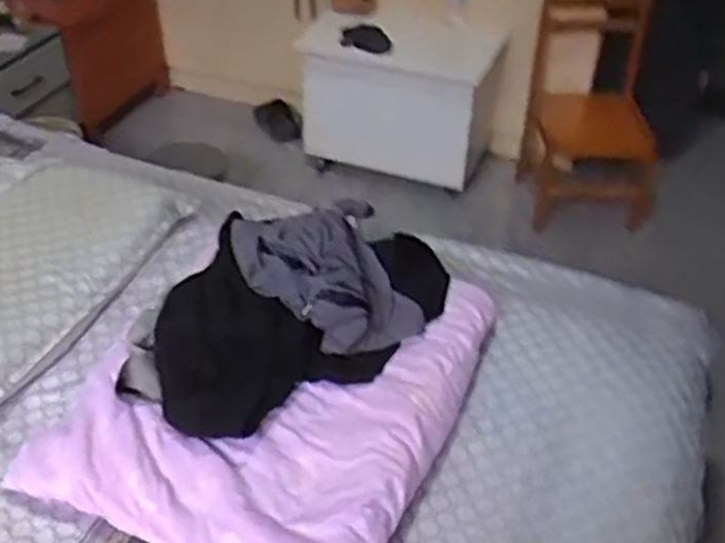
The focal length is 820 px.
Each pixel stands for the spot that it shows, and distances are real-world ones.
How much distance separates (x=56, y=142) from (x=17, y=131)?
0.165 meters

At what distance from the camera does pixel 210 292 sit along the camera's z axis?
4.693 ft

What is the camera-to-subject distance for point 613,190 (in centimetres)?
264.9

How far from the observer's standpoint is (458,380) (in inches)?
53.50

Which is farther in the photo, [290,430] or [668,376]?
[668,376]

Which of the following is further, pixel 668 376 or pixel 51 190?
pixel 51 190

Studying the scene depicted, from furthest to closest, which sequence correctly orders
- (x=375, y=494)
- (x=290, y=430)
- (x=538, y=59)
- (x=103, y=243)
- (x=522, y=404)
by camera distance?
(x=538, y=59) → (x=103, y=243) → (x=522, y=404) → (x=290, y=430) → (x=375, y=494)

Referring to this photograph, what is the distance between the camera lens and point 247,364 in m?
1.352

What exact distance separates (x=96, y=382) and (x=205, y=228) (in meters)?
0.551

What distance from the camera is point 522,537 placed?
120.0 centimetres

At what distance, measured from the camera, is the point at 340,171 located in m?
2.953

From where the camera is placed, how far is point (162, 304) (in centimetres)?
139.9

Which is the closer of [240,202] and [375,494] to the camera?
[375,494]

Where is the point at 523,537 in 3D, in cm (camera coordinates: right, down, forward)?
(23.4, 38.8, 119.9)

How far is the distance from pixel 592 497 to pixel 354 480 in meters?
0.379

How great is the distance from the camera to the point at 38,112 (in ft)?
8.396

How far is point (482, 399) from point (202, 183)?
0.851m

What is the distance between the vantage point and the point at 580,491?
126.8cm

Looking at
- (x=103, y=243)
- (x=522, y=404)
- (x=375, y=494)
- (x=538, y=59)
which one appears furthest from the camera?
(x=538, y=59)

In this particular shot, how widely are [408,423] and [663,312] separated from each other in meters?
0.664

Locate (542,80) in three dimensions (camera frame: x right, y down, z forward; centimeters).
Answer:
(58.2, -61.8, 268.2)

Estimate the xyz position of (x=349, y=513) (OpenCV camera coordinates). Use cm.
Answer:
(-1.9, 33.4, 112.7)

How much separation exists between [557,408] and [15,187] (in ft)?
3.928
